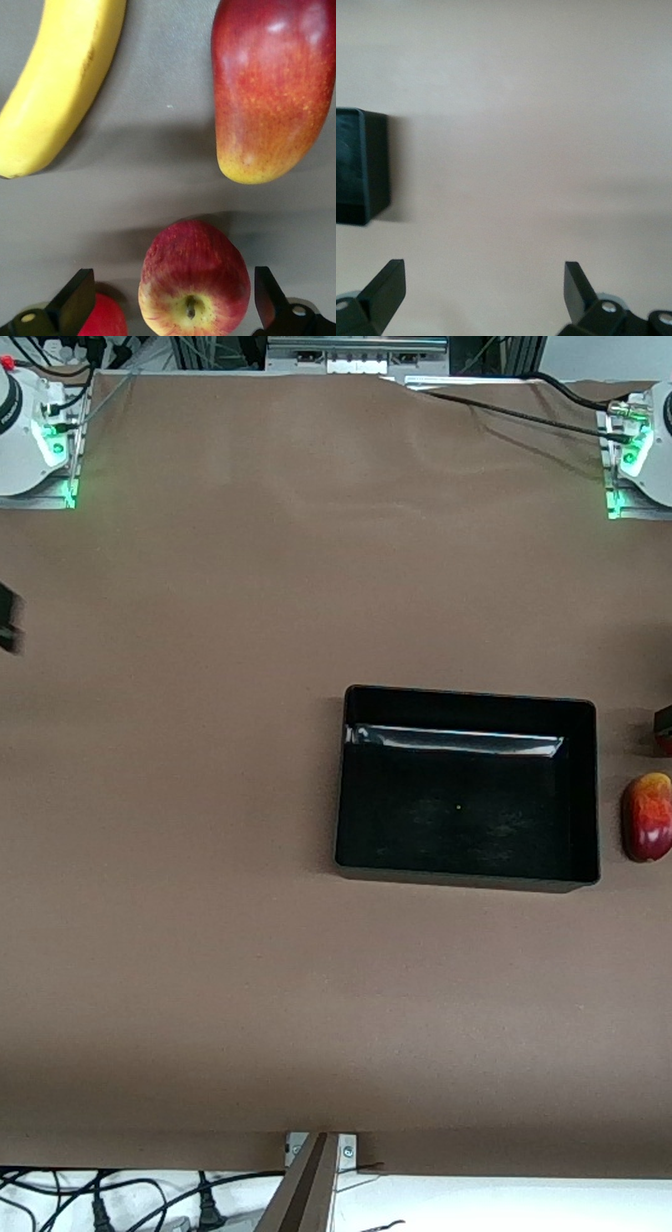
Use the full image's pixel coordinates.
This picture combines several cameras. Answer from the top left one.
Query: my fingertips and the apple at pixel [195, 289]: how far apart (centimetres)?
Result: Close to 1.9 centimetres.
